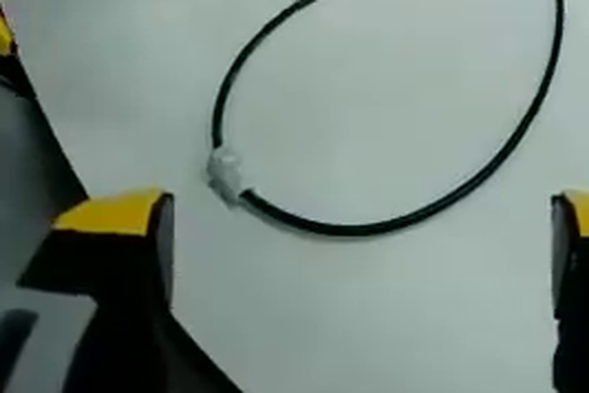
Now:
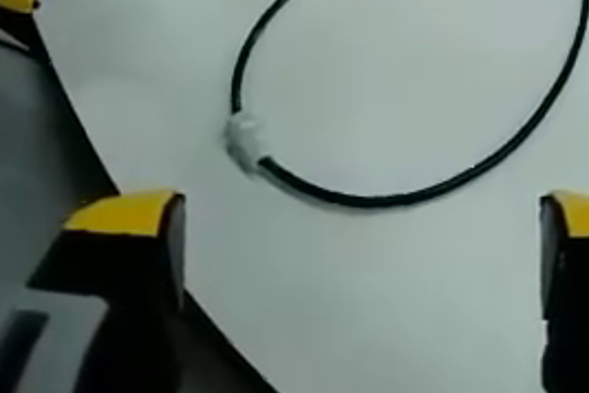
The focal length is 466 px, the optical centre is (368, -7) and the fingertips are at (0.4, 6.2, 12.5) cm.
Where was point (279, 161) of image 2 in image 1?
[260, 193]
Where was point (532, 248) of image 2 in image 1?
[538, 252]
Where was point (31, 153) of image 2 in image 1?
[18, 190]
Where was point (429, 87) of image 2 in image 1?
[405, 116]
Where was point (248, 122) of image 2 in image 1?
[229, 156]
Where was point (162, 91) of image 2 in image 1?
[144, 128]
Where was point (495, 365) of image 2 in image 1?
[482, 378]
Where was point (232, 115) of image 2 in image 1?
[214, 150]
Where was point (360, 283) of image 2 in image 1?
[343, 308]
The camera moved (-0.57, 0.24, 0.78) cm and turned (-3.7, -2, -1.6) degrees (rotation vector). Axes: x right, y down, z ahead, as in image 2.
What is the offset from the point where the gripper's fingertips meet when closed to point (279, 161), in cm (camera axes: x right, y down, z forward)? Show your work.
In image 1: (260, 193)
Lens distortion: too large to triangulate
Depth ≈ 24.9 cm
Right of the camera ≈ -5.1 cm
Down from the camera ≈ 9.5 cm
From the fingertips = (right, down, depth) − fingertips = (-5.1, 9.5, 24.9) − (0.4, 6.2, 12.5) = (-5.5, 3.3, 12.4) cm
Between the fingers? no
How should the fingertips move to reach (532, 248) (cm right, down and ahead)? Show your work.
In image 1: (538, 252)
Lens distortion: too large to triangulate
Depth ≈ 20.3 cm
Right of the camera ≈ 8.4 cm
Down from the camera ≈ 13.1 cm
From the fingertips = (right, down, depth) − fingertips = (8.4, 13.1, 20.3) − (0.4, 6.2, 12.5) = (8.0, 6.9, 7.8) cm
Between the fingers? no
